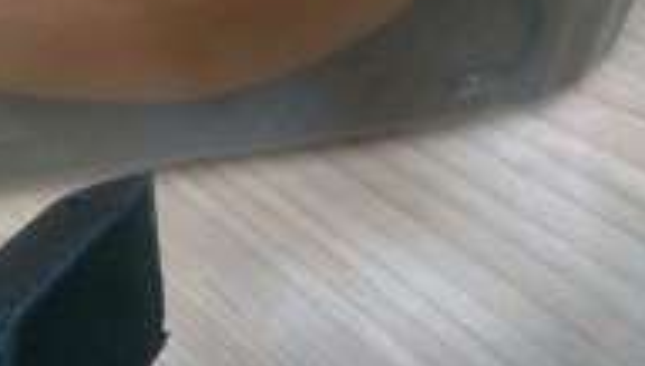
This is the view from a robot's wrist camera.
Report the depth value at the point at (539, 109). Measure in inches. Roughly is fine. 6
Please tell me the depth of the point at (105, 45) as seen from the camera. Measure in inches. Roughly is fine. 4
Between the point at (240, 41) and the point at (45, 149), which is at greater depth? point at (45, 149)
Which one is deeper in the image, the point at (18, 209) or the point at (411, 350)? point at (18, 209)
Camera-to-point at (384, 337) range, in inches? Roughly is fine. 5
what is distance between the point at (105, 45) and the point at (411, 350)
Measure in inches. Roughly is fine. 3
